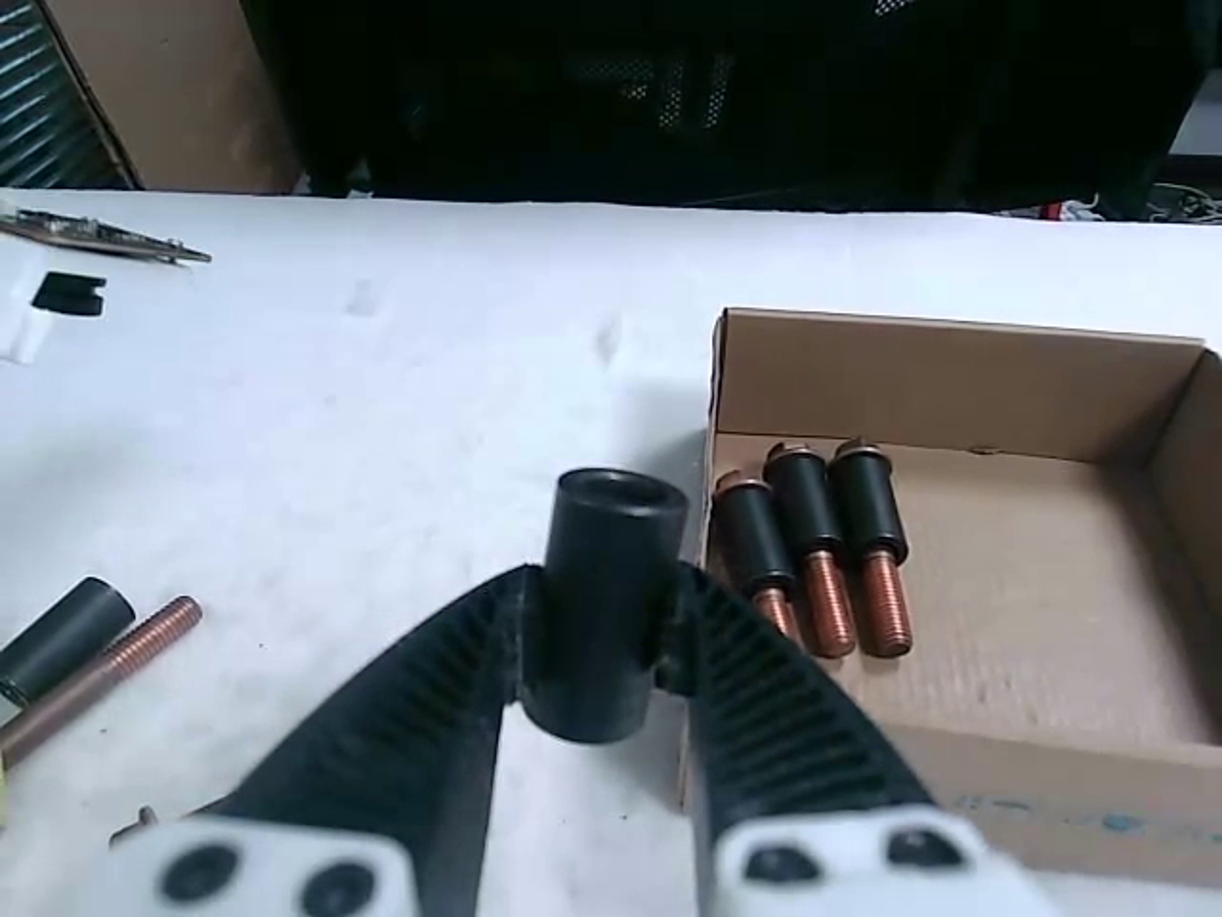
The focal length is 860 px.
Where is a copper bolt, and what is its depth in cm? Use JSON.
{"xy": [881, 574], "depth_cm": 23.9}
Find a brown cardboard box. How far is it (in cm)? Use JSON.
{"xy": [172, 77], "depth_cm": 98.4}
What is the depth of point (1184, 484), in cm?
26.8
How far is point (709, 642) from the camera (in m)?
0.114
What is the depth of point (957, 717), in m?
0.222
